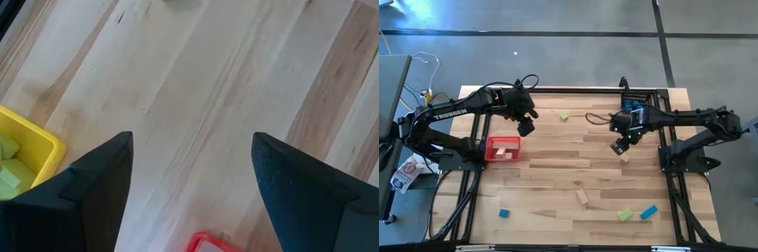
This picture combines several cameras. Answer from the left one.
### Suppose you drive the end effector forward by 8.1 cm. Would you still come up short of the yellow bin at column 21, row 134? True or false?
true

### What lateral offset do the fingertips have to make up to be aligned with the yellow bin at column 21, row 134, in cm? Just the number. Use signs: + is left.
+16.9

